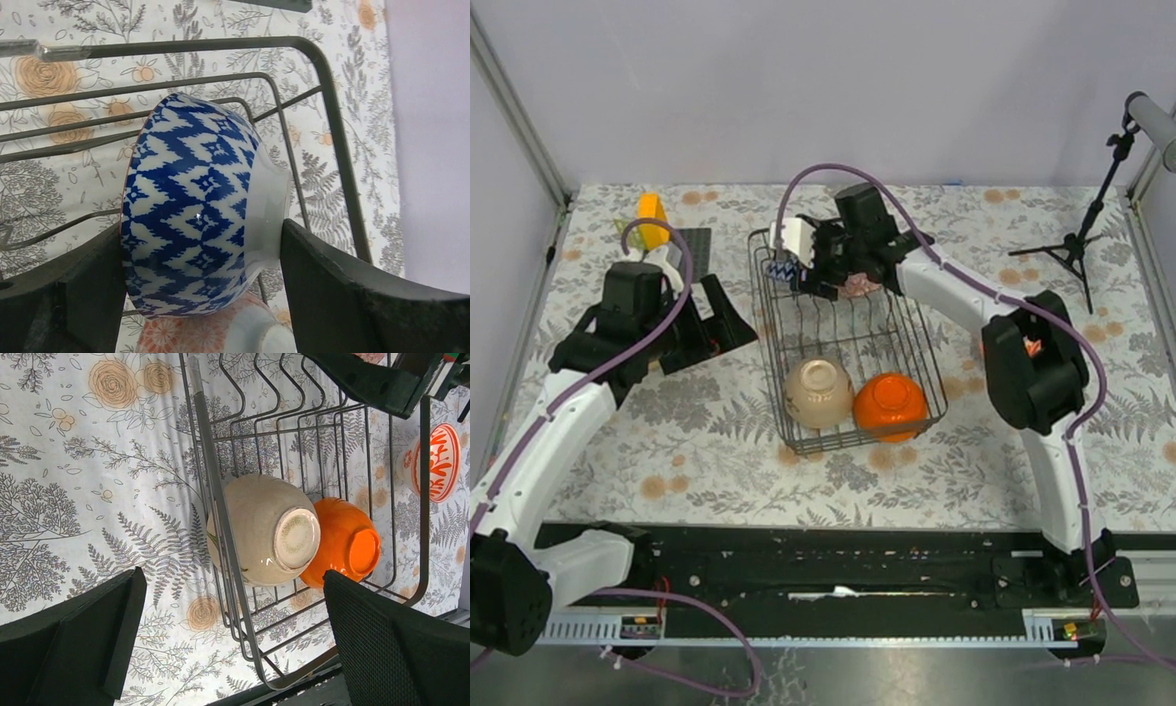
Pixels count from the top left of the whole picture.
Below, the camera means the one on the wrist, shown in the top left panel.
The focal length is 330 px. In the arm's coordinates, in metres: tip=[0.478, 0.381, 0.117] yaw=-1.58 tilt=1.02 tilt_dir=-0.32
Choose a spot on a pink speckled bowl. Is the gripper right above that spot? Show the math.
Pink speckled bowl: at (186, 343)
Going straight down, the gripper lands at: (205, 226)
Error right in the picture: about 0.001 m
Error up in the picture: about -0.061 m
Picture right, in the arm's axes = (cos(yaw), sin(yaw)) = (cos(-1.58), sin(-1.58)) = (-0.009, -1.000)
Picture up, in the arm's axes = (-sin(yaw), cos(yaw)) = (1.000, -0.009)
Move = error right * picture right + error up * picture up = 0.001 * (-0.009, -1.000) + (-0.061) * (1.000, -0.009) = (-0.061, 0.000) m
Goal = tip + move = (0.478, 0.381) + (-0.061, 0.000) = (0.417, 0.381) m
Distance to move = sqrt((-0.061)^2 + 0.000^2) = 0.061 m
Lined up (within 0.02 m)? 0.061 >= 0.02, so no
